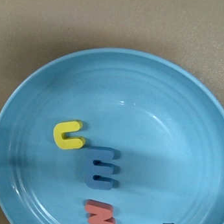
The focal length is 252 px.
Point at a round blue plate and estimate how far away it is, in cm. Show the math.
Pixel: (201, 129)
Opposite edges: (10, 222), (220, 105)
Apparent span = sqrt((220 - 10)^2 + (222 - 105)^2) = 240 px
True span: about 19.5 cm
Distance = focal length * true span / apparent span = 252 * 19.5 / 240 = 20.5 cm
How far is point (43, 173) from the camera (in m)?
0.225
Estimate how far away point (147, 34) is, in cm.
18.7
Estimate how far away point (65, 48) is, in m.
0.197
